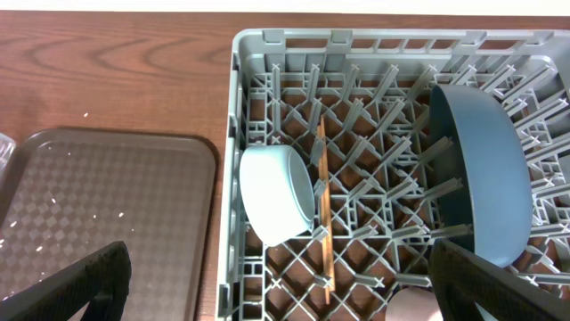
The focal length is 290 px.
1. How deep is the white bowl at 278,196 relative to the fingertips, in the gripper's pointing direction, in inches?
Around 7.0 in forward.
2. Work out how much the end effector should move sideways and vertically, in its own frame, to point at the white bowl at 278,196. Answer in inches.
Go 0.2 in left and 3.4 in down.
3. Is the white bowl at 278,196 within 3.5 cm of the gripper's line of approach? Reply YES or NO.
NO.
